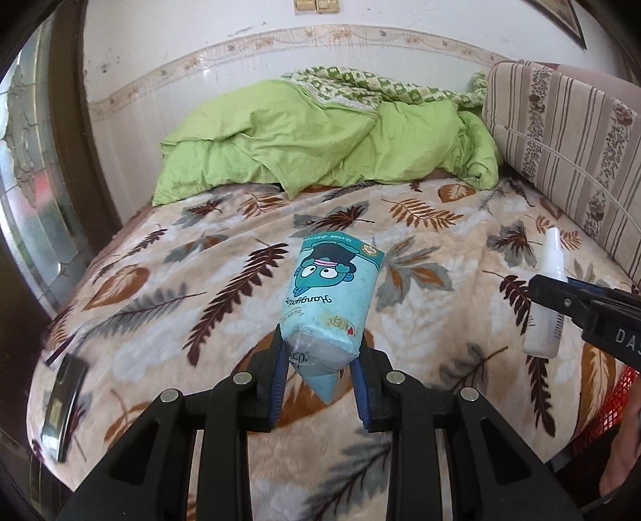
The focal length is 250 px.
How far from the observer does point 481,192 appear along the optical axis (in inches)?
20.77

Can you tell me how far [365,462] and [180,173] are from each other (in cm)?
76.5

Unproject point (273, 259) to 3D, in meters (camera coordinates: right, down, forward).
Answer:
(-0.068, -0.012, 0.364)

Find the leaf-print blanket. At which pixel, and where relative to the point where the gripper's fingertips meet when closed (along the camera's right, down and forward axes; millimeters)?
(200,257), offset (-194, -51, 240)

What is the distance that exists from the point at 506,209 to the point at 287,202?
0.519 m

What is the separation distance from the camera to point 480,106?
0.591 metres

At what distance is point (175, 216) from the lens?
1.836 feet

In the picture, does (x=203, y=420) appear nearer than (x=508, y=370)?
Yes

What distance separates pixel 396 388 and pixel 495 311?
247mm

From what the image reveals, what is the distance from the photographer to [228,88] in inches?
28.05

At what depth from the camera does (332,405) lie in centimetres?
17.8

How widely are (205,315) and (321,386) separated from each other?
219mm

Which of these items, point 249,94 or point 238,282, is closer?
point 238,282

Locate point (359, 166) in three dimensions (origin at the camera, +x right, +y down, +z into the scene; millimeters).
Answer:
(109, -271, 618)

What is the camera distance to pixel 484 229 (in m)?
0.359

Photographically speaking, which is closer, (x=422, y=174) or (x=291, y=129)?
(x=291, y=129)

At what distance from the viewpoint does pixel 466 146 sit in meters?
0.609

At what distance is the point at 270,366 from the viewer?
8.1cm

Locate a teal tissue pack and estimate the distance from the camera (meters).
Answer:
[335, 297], 0.101 meters
